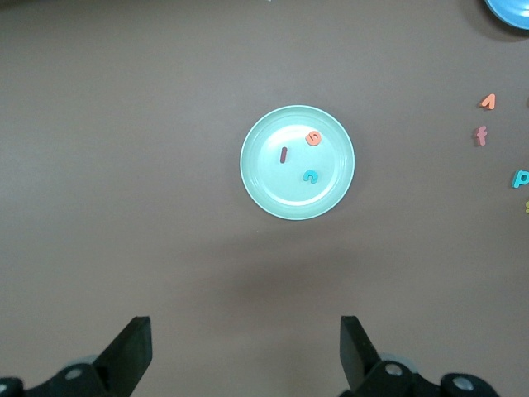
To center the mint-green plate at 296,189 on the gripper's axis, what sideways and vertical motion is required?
The alignment correction needed for the mint-green plate at 296,189 in the gripper's own frame is 62 millimeters right and 48 millimeters up.
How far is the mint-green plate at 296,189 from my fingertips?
From the end effector fingertips to the mint-green plate at 296,189 it is 426 millimeters.
